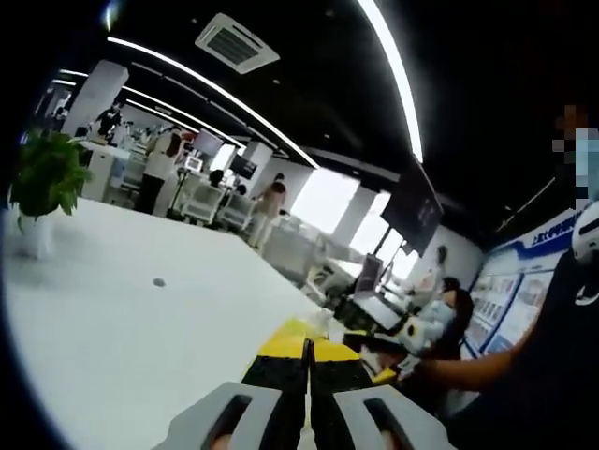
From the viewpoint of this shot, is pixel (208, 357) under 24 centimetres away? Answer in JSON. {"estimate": false}
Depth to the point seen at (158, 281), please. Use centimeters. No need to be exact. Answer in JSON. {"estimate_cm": 44}
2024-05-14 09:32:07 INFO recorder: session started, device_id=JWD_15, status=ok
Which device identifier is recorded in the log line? JWD_15
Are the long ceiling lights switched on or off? Switched on
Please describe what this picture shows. The picture shows a wide-angle view of an office with a dark ceiling, a large white table, a potted plant and several people, with gripper jaws at the lower edge.
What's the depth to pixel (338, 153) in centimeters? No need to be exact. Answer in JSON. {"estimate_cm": 411}
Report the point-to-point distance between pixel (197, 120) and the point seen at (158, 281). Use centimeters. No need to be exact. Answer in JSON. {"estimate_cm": 689}
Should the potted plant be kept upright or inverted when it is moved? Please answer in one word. Upright
